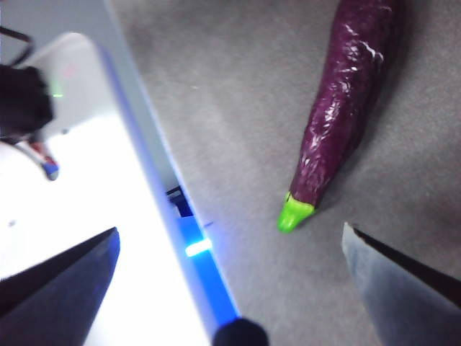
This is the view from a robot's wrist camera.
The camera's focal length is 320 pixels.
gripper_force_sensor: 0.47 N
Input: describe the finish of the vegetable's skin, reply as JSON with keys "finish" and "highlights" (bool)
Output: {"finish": "glossy", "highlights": true}
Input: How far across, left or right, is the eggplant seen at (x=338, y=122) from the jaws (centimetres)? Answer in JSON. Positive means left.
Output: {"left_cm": -6.2}
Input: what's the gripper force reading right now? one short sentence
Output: The gripper force sensor reads 0.47 N.
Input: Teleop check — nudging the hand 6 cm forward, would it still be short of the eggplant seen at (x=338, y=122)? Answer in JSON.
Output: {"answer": true}
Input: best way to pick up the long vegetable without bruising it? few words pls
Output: Grip gently around the middle
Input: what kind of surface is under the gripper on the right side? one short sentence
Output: It's a plain, dull grey-brown surface.
